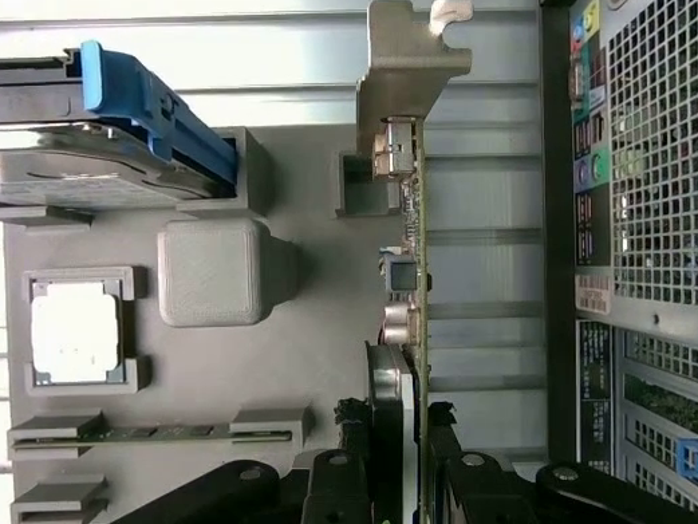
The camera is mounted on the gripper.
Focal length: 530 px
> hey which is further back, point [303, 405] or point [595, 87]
point [303, 405]
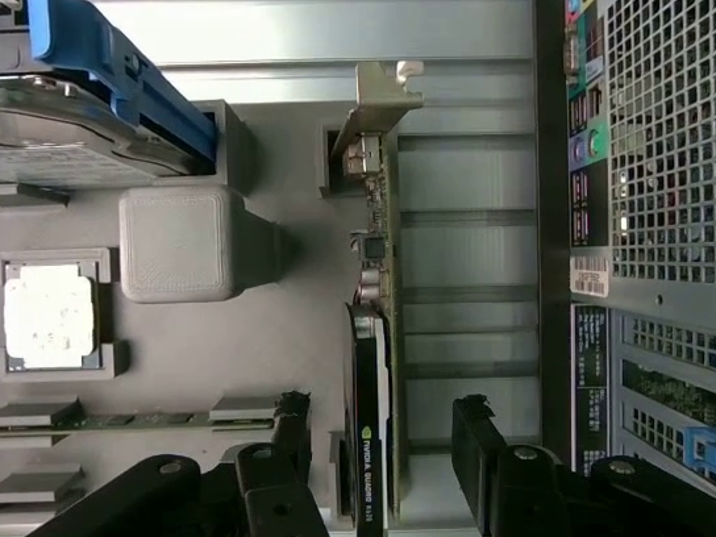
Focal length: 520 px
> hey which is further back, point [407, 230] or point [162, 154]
point [407, 230]
